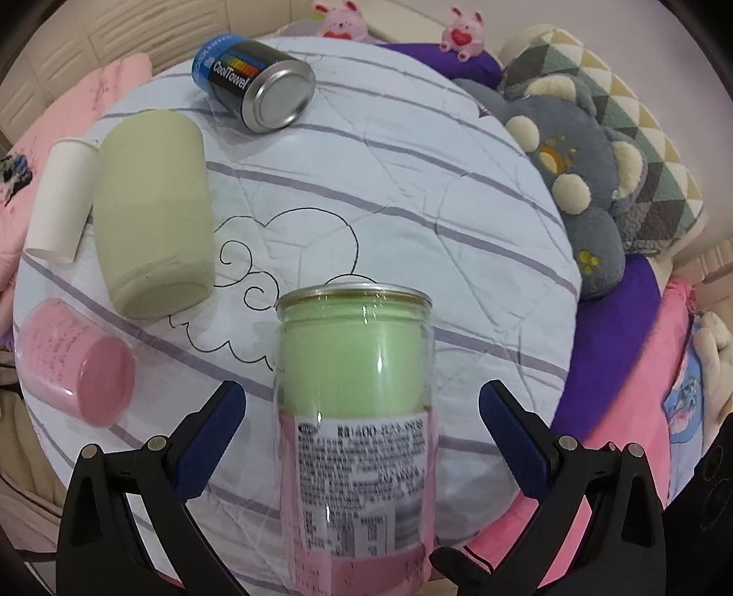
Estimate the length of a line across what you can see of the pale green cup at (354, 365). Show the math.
Actual size ~ 4.3 cm
Edges: (354, 283), (354, 418)
Size in the image = 418 - 283 = 135 px
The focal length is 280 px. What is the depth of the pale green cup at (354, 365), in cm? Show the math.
Distance = focal length * actual size / size in the image = 280 * 4.3 / 135 = 8.9 cm
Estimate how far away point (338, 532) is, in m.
0.071
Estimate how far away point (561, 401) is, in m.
0.315
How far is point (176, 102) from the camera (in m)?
0.184
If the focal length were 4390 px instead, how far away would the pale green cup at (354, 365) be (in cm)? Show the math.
Distance = focal length * actual size / size in the image = 4390 * 4.3 / 135 = 139.8 cm
